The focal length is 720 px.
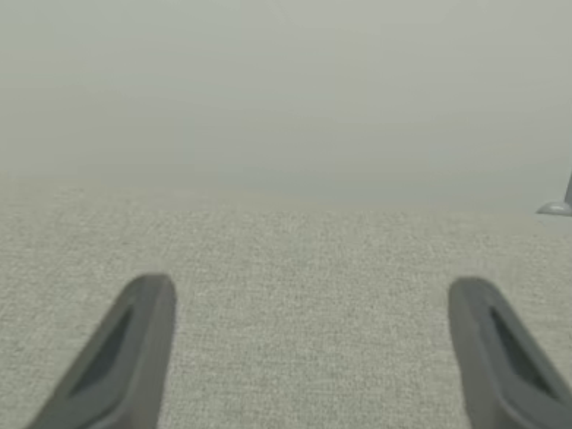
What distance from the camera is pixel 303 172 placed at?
76.1 centimetres

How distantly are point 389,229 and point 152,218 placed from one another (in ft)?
0.45

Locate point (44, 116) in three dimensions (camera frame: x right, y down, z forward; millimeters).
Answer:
(-248, -100, 763)

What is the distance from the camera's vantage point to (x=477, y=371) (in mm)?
86

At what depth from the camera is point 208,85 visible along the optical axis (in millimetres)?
728

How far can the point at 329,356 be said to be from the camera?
1.001ft

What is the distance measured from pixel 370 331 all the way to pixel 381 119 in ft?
1.42

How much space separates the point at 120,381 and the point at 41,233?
33.7 cm

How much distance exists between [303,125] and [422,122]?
0.12m

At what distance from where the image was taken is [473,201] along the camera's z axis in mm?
752

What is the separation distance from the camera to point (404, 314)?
33.6cm

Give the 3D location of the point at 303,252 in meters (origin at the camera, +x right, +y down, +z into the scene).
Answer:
(0.009, 0.021, 0.388)

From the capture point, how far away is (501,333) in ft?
0.29

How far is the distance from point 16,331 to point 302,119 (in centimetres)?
46.1

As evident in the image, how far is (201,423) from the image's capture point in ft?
0.89

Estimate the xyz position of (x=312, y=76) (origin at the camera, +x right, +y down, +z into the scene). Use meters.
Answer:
(0.026, -0.134, 0.712)

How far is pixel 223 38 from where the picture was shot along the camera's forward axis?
70.4cm

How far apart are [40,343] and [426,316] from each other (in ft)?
0.56
